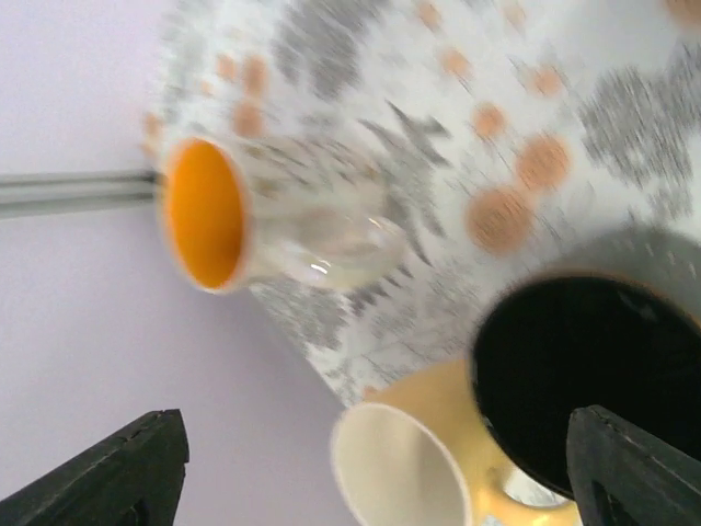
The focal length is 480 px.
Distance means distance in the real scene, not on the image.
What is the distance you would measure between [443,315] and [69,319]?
313mm

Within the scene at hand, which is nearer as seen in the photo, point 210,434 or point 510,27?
point 510,27

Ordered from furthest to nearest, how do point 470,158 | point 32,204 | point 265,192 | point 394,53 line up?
point 32,204
point 394,53
point 470,158
point 265,192

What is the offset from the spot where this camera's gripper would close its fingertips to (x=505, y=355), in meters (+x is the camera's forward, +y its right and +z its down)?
(0.092, 0.057, 0.003)

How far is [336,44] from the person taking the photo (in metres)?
0.331

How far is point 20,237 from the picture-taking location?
44.4 centimetres

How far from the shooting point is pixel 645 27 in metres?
0.214

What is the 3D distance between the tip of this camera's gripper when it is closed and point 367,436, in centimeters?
17.0

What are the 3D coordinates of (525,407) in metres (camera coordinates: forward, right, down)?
(0.189, 0.071, 0.058)

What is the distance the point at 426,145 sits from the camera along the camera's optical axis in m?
0.299

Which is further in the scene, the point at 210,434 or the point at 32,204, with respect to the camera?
the point at 32,204

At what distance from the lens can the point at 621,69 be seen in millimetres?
223

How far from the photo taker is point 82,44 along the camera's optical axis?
425 millimetres

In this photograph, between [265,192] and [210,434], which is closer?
[265,192]

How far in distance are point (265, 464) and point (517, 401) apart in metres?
0.260

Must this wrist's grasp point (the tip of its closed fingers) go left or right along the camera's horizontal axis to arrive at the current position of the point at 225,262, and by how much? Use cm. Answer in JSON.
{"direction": "left", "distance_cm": 8.3}

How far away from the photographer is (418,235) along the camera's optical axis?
1.034 feet

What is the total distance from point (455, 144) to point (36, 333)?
1.157ft

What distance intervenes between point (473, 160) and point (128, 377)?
316 mm

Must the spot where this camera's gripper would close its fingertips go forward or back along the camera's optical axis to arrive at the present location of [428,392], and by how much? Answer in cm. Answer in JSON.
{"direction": "forward", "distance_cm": 14.0}

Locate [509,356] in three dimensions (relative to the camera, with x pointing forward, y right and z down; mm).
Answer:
(188, 64, 38)

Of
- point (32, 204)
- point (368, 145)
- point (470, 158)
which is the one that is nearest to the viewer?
point (470, 158)

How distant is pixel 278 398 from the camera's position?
43.2 centimetres

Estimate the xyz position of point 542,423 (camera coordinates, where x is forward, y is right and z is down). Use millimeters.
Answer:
(187, 77, 64)

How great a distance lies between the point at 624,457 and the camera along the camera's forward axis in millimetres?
70

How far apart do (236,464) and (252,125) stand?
0.276 metres

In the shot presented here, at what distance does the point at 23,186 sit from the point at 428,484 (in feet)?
1.503
